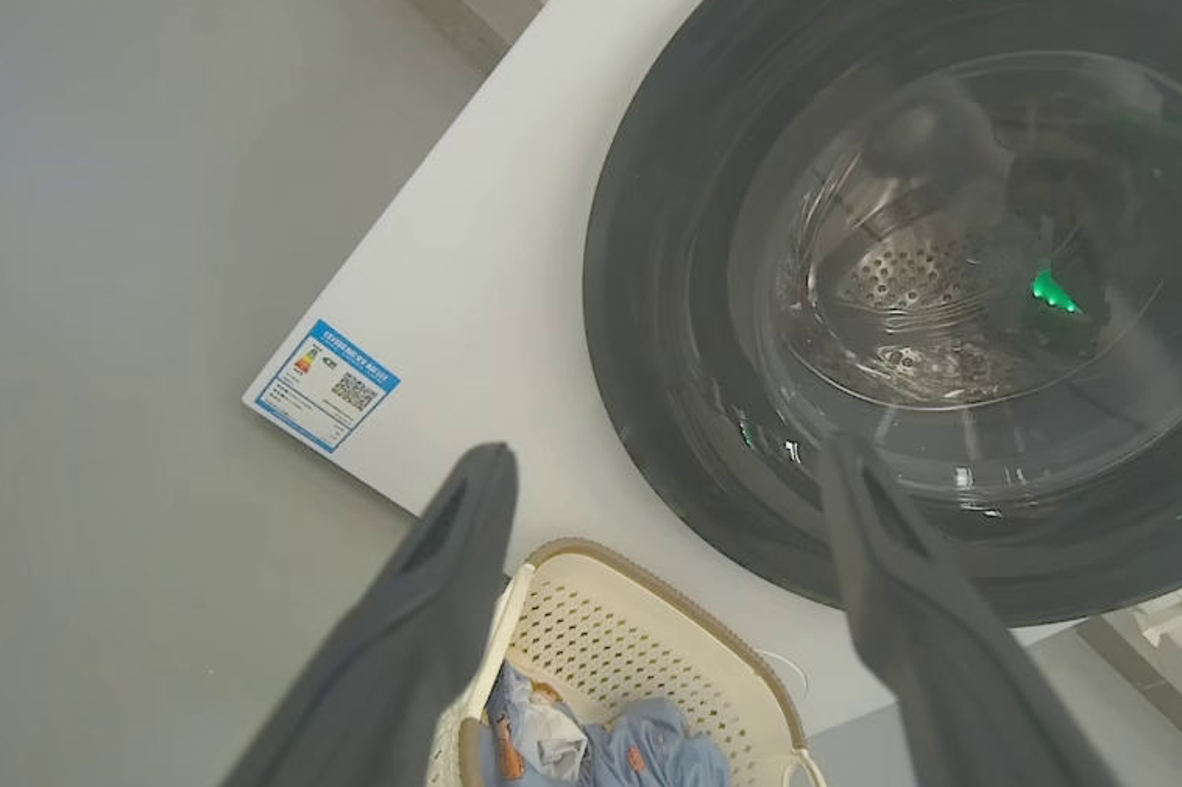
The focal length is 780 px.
> With pixel x increasing to the right, is the white washing machine at pixel (x=1067, y=131)'s x-coordinate minus the image centre's x positive or negative?
positive
> Is the white washing machine at pixel (x=1067, y=131) most distant from the right or left edge of the photo?
left
